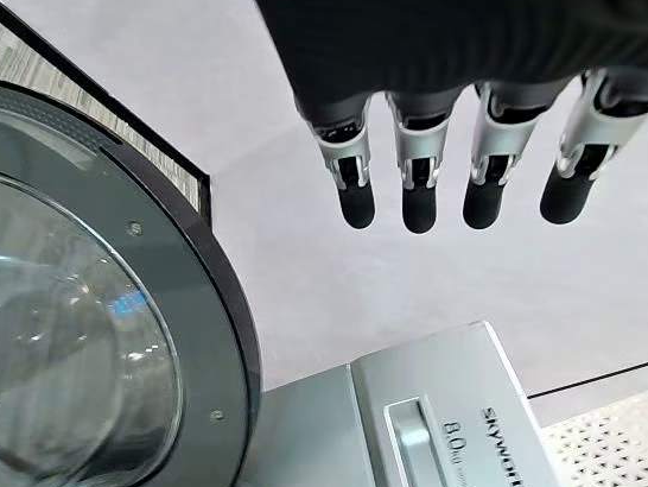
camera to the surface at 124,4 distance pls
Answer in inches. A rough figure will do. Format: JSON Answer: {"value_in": 35}
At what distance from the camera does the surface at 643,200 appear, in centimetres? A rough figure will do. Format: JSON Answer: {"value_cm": 56}
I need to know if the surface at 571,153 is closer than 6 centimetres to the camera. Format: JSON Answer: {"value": false}
